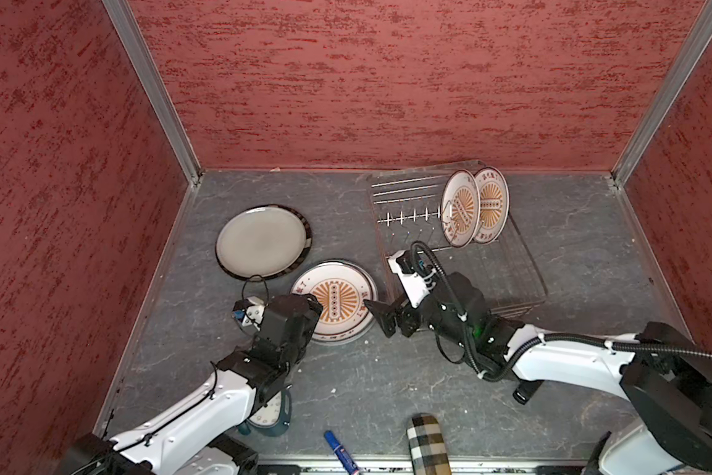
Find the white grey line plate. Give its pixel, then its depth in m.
(266, 241), 1.057 m
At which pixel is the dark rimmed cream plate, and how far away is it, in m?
(258, 243), 1.056 m
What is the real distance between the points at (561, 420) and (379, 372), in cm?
35.3
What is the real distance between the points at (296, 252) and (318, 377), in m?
0.29
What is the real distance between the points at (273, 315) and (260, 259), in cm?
38.4
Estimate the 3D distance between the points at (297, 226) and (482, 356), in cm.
59.2
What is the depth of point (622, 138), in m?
1.21
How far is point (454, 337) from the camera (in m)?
0.70
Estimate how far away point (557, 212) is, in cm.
117.2
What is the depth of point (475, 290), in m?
0.65
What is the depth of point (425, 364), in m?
0.90
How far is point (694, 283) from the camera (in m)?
0.99
